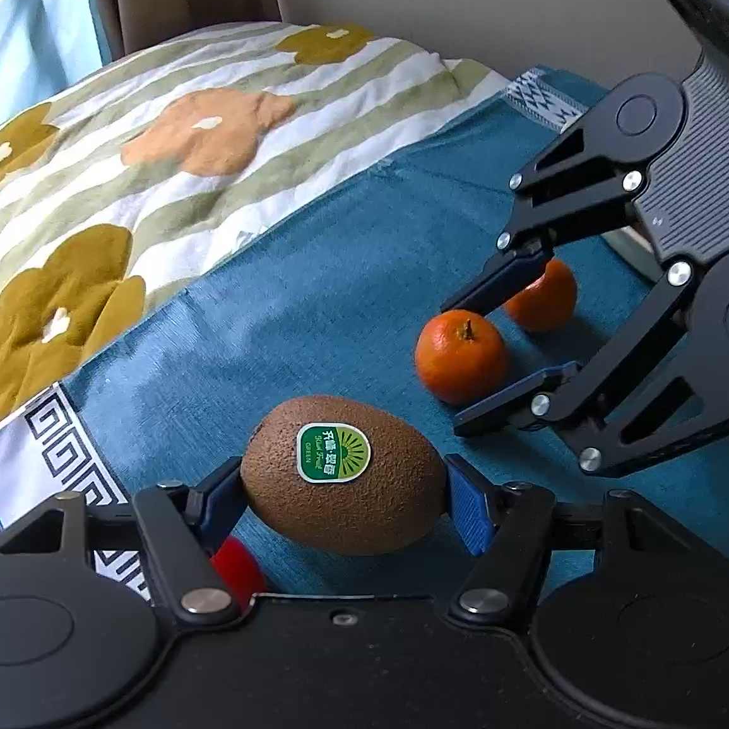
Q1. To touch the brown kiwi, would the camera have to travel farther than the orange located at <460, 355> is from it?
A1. No.

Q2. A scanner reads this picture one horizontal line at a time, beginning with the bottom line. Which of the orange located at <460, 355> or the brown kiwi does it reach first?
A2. The brown kiwi.

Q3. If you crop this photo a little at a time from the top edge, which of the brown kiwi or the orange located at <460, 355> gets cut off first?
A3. The orange.

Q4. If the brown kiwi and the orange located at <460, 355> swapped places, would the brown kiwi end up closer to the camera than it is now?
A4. No.

